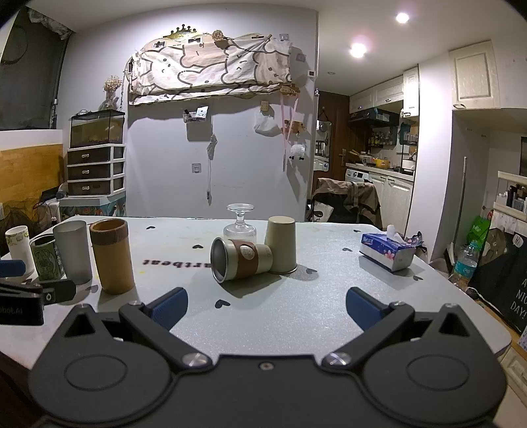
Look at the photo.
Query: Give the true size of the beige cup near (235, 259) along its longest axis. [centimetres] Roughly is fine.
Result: 12cm.
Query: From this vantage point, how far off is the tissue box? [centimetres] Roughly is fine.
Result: 49cm.
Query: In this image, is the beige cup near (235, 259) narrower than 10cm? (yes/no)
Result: Yes.
